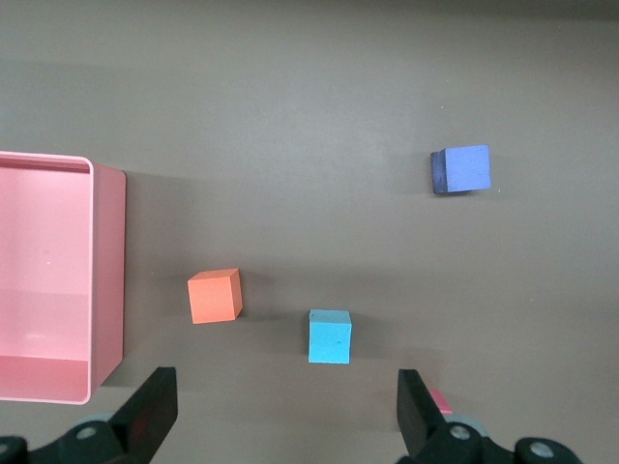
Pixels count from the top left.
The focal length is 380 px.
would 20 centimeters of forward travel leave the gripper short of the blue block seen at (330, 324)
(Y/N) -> Y
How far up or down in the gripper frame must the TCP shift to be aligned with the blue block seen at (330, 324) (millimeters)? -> down by 91
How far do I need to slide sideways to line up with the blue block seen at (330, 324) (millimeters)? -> right by 34
